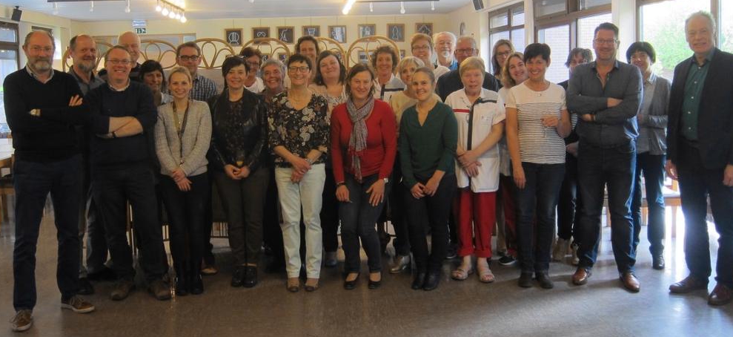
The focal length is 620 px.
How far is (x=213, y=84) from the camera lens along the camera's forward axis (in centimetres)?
456

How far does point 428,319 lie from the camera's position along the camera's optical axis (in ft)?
11.1

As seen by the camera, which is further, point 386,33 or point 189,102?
point 386,33

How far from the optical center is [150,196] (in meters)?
3.65

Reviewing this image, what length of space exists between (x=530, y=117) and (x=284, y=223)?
164cm

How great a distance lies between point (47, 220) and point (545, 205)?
502cm

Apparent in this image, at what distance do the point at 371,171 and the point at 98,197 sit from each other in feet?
5.25

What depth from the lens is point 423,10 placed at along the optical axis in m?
15.9

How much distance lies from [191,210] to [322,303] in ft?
3.20

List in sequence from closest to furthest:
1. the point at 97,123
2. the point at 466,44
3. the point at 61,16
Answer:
the point at 97,123 < the point at 466,44 < the point at 61,16

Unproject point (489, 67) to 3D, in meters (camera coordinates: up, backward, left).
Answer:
(2.42, -15.07, -2.96)

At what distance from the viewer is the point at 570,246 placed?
4.60 metres

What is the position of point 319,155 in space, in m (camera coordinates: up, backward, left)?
(0.08, -3.81, 0.28)

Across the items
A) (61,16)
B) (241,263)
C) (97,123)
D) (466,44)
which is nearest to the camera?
(97,123)

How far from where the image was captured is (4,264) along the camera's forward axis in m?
4.64

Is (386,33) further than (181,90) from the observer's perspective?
Yes

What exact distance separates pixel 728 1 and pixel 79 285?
6517mm

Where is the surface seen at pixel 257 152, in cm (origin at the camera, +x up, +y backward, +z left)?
(10, -380, 66)

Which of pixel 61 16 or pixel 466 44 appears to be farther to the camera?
pixel 61 16

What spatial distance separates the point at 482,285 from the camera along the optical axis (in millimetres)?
3954

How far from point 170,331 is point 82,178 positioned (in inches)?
43.5

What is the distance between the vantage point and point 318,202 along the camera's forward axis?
3.85 m

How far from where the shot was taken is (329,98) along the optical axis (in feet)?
13.2
